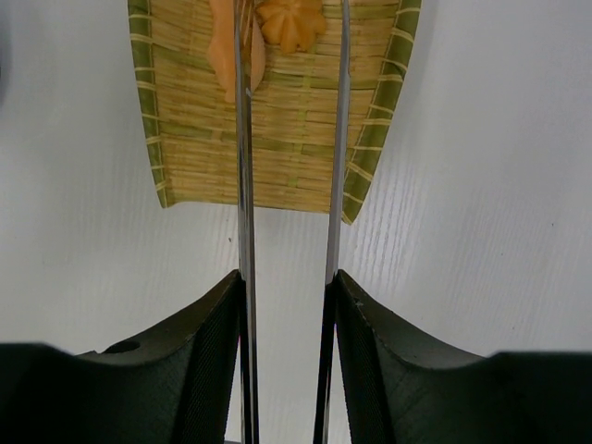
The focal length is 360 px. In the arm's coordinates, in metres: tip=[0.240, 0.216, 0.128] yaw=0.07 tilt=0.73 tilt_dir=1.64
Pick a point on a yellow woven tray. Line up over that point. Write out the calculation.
Yellow woven tray: pixel (190, 129)
Going straight down, the gripper lands at: (288, 230)
Error right in the image ≈ -0.062 m
Error up in the image ≈ 0.069 m
Image right, in the arm's axes = (cos(yaw), sin(yaw)) = (cos(0.07), sin(0.07)) = (0.998, 0.070)
Image up, in the arm's axes = (-sin(yaw), cos(yaw)) = (-0.070, 0.998)
Move = error right × image right + error up × image up = -0.062 × (0.998, 0.070) + 0.069 × (-0.070, 0.998) = (-0.067, 0.065) m
Goal = tip + move = (0.240, 0.216) + (-0.067, 0.065) = (0.173, 0.281) m
Length of the move = √((-0.067)² + 0.065²) = 0.093 m
Lined up to begin with (within 0.02 m)? 0.093 ≥ 0.02, so no
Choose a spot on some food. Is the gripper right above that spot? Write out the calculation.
Food: pixel (292, 22)
Going straight down, the gripper lands at: (288, 230)
Error right in the image ≈ 0.001 m
Error up in the image ≈ 0.133 m
Image right, in the arm's axes = (cos(yaw), sin(yaw)) = (cos(0.07), sin(0.07)) = (0.998, 0.070)
Image up, in the arm's axes = (-sin(yaw), cos(yaw)) = (-0.070, 0.998)
Move = error right × image right + error up × image up = 0.001 × (0.998, 0.070) + 0.133 × (-0.070, 0.998) = (-0.008, 0.133) m
Goal = tip + move = (0.240, 0.216) + (-0.008, 0.133) = (0.232, 0.349) m
Length of the move = √((-0.008)² + 0.133²) = 0.133 m
Lined up (within 0.02 m)? 0.133 ≥ 0.02, so no
